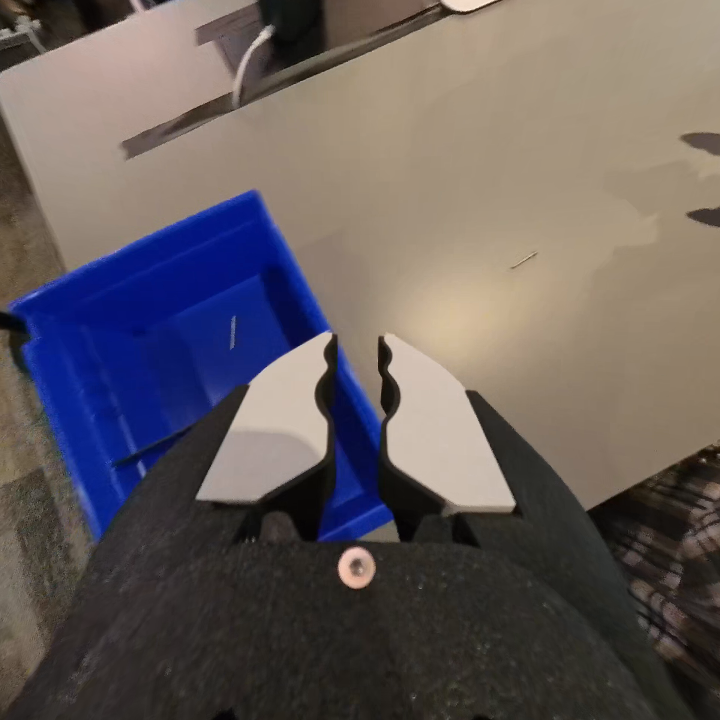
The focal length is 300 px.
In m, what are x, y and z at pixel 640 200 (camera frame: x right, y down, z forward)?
(0.321, -0.183, 0.346)

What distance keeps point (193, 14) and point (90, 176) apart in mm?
244

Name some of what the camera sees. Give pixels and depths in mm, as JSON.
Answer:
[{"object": "blue bin", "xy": [117, 350], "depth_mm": 303}, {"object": "thin metal screw", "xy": [523, 260], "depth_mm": 340}, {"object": "grey table", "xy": [428, 195], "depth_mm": 350}]

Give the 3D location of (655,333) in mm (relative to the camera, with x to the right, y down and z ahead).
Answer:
(321, -29, 328)

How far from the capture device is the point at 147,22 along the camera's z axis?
378mm

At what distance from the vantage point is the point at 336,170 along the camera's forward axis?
0.354m

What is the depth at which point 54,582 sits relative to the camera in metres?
1.005

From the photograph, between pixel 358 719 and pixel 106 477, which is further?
pixel 106 477

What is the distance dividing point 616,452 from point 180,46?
0.691 metres

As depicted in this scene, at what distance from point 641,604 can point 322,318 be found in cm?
43.7

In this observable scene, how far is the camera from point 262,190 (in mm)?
352

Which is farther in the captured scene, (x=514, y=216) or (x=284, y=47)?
(x=284, y=47)

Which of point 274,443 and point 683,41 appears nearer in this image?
point 274,443

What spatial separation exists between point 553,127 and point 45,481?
163.2cm

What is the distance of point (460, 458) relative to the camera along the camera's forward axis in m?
0.073

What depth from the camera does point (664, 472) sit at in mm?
353

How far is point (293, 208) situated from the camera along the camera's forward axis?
0.349 meters

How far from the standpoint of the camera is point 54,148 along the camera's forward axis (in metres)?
0.359
